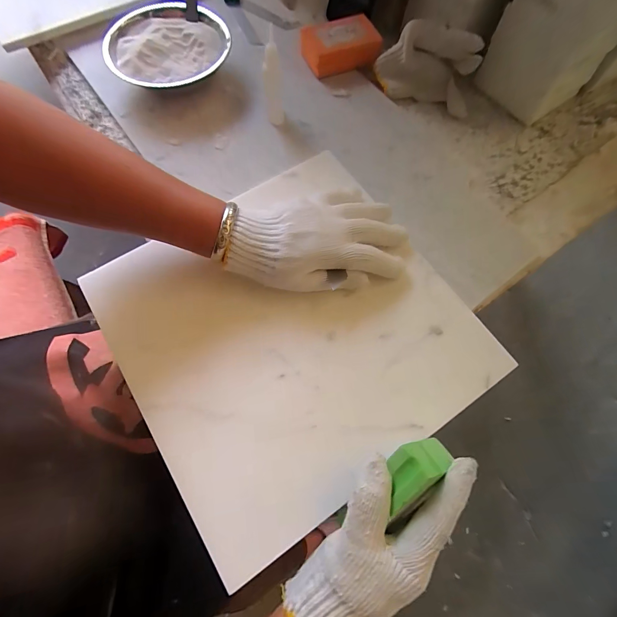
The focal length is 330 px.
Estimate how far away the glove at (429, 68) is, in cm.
40.4
